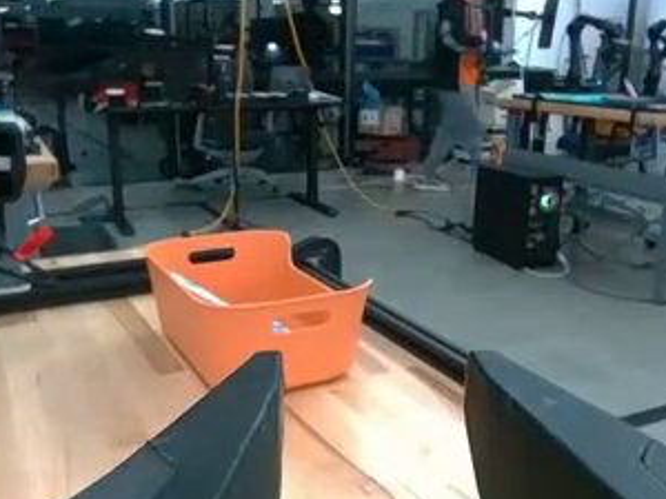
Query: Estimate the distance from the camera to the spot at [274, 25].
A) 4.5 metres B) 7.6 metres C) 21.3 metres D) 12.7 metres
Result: A) 4.5 metres
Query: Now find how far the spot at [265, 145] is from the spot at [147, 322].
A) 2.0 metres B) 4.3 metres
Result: B) 4.3 metres
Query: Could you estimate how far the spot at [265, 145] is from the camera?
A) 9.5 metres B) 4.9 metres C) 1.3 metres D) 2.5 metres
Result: B) 4.9 metres
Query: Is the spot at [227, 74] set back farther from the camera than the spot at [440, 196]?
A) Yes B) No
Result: B) No
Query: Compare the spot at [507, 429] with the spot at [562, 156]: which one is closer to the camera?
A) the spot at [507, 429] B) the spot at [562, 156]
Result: A) the spot at [507, 429]
